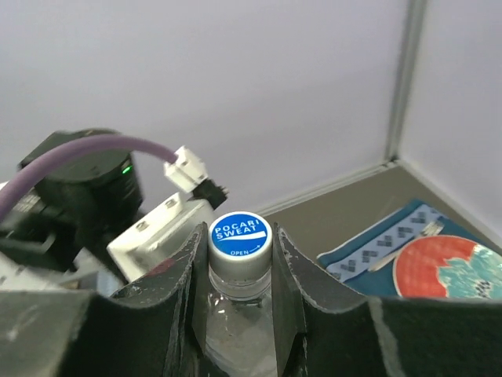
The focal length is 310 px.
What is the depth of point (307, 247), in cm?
70.0
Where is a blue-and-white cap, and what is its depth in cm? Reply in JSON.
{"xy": [239, 235], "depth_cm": 12.9}
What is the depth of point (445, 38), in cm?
62.1
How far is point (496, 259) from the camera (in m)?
0.58
